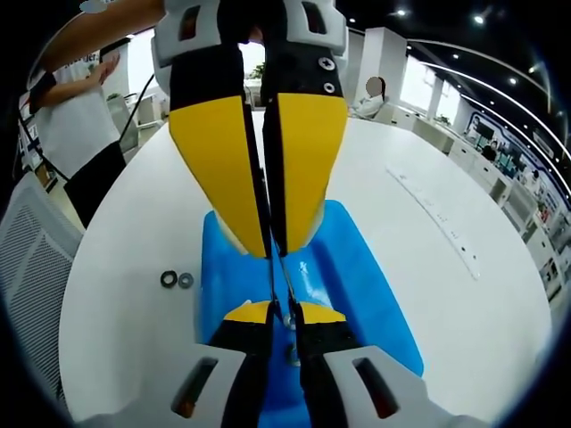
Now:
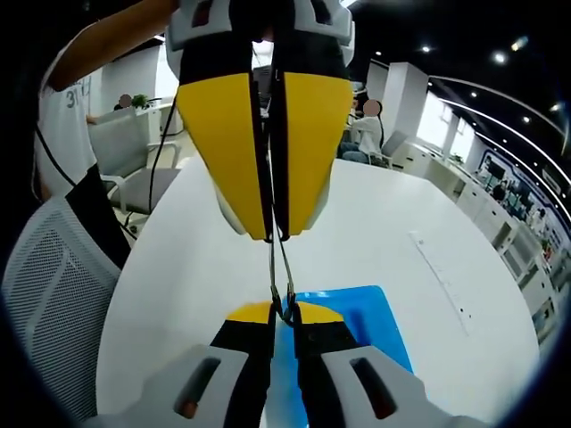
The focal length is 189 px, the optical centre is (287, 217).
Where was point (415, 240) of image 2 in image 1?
[396, 176]
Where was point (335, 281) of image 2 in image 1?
hidden
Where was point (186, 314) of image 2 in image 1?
[130, 263]
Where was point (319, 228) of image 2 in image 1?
hidden
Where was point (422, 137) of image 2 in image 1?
[406, 100]
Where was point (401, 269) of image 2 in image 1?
[381, 202]
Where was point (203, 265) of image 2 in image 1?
[153, 214]
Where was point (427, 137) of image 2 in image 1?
[411, 100]
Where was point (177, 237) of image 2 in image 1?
[134, 196]
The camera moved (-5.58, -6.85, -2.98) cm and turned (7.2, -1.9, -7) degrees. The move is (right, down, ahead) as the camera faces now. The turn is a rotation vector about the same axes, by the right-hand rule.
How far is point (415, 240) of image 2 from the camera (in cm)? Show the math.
In image 1: (396, 176)
Lens distortion: too large to triangulate
Depth ≈ 37.6 cm
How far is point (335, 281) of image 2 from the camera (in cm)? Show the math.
In image 1: hidden, so can't triangulate
Depth ≈ 26.4 cm
